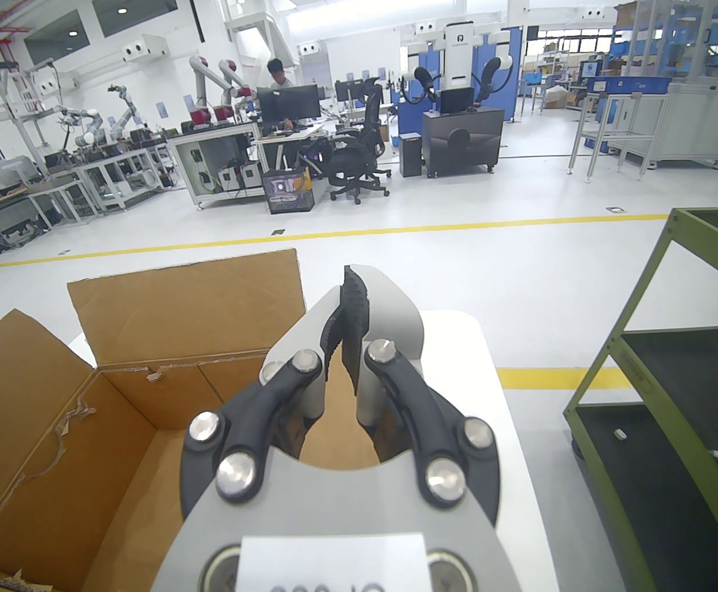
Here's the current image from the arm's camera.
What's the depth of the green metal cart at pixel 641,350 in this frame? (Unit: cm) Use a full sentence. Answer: The camera sees the green metal cart at pixel 641,350 at a depth of 63.4 cm.
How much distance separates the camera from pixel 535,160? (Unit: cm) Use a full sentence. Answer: The estimated depth of pixel 535,160 from the camera is 347.1 cm.
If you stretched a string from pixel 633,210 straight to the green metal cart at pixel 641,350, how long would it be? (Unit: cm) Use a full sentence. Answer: The 3D distance between pixel 633,210 and the green metal cart at pixel 641,350 comes to 231.3 cm.
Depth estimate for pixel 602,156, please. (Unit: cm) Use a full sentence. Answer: The range from the camera to pixel 602,156 is 339.2 cm.
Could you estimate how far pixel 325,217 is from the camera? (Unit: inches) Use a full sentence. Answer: The depth of pixel 325,217 is 106.4 in.
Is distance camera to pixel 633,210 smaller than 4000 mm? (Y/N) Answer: Y
